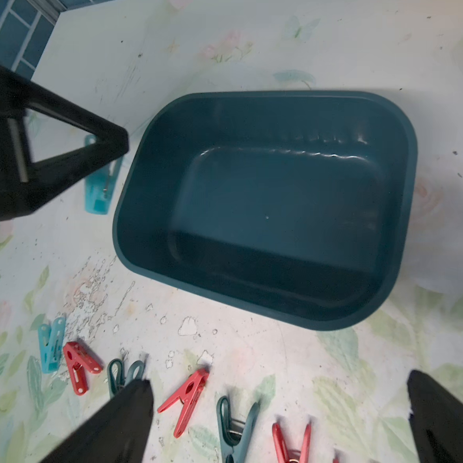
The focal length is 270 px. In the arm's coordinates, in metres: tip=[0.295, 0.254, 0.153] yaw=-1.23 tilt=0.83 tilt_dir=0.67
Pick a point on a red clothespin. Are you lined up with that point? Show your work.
Red clothespin: at (188, 393)
Spot straight below the gripper: (328, 353)
Error right in the picture ~ -0.126 m
Error up in the picture ~ -0.035 m
Picture right, in the arm's axes = (cos(yaw), sin(yaw)) = (cos(-1.23), sin(-1.23)) = (0.334, -0.942)
Picture up, in the arm's axes = (-sin(yaw), cos(yaw)) = (0.942, 0.334)
Move = error right * picture right + error up * picture up = -0.126 * (0.334, -0.942) + (-0.035) * (0.942, 0.334) = (-0.075, 0.107) m
Target = tip + move = (0.295, 0.254) + (-0.075, 0.107) = (0.220, 0.361) m
Length of the move = sqrt((-0.075)**2 + 0.107**2) = 0.131 m
Lined up (within 0.02 m)? 0.131 >= 0.02, so no
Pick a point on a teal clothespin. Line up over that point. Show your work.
Teal clothespin: at (235, 440)
Spot straight below the gripper: (328, 353)
Error right in the picture ~ -0.081 m
Error up in the picture ~ -0.067 m
Picture right, in the arm's axes = (cos(yaw), sin(yaw)) = (cos(-1.23), sin(-1.23)) = (0.334, -0.942)
Picture up, in the arm's axes = (-sin(yaw), cos(yaw)) = (0.942, 0.334)
Move = error right * picture right + error up * picture up = -0.081 * (0.334, -0.942) + (-0.067) * (0.942, 0.334) = (-0.090, 0.054) m
Target = tip + move = (0.295, 0.254) + (-0.090, 0.054) = (0.205, 0.308) m
Length of the move = sqrt((-0.090)**2 + 0.054**2) = 0.105 m
Lined up to begin with (within 0.02 m)? 0.105 >= 0.02, so no
